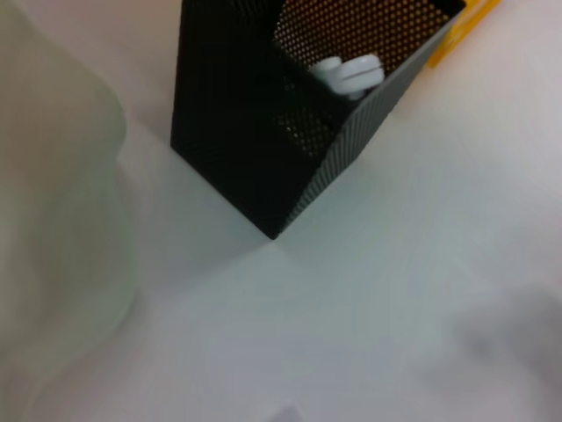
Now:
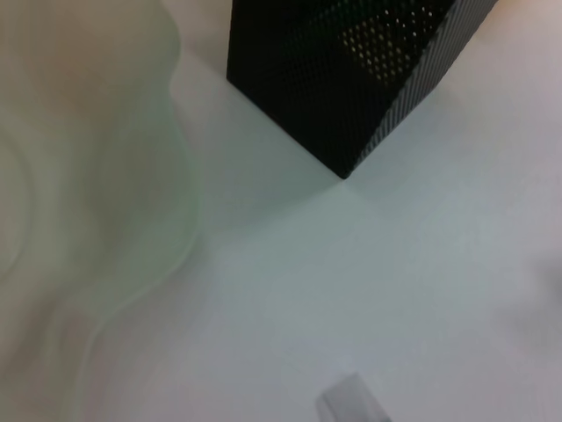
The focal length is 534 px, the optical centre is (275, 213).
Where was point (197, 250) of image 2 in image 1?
[136, 305]
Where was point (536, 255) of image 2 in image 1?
[440, 309]
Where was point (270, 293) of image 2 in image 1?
[203, 345]
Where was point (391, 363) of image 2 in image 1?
[310, 409]
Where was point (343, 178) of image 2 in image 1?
[272, 238]
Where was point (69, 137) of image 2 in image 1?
[19, 199]
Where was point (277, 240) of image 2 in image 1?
[211, 295]
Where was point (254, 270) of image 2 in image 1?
[188, 324]
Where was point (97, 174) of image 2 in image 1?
[44, 234]
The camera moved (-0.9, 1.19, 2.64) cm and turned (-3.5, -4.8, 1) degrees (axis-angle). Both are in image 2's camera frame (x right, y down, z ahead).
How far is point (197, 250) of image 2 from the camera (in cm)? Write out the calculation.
Match in image 1: (136, 305)
Lens distortion: small
Without the rotation = (136, 305) rotated by (3.5, 4.8, -1) degrees = (185, 272)
Parallax in y = 272 - 250 = 22 px
Pixels from centre = 272 - 213 = 59 px
Depth = (focal length * move down - pixels from centre * move ahead) / parallax = (534 * 1.19 - 59 * 2.64) / 22 = (635.46 - 155.76) / 22 = 479.7 / 22 = 21.8 cm
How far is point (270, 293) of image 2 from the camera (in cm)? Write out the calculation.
Match in image 1: (203, 345)
Lens distortion: small
Without the rotation = (203, 345) rotated by (3.5, 4.8, -1) degrees = (251, 311)
Parallax in x = 251 - 270 = -19 px
Pixels from centre = 251 - 275 = -24 px
Depth = (focal length * move right - pixels from centre * move ahead) / parallax = (534 * (-0.9) - (-24) * 2.64) / (-19) = (-480.6 - (-63.36)) / (-19) = -417.24 / (-19) = 22.0 cm
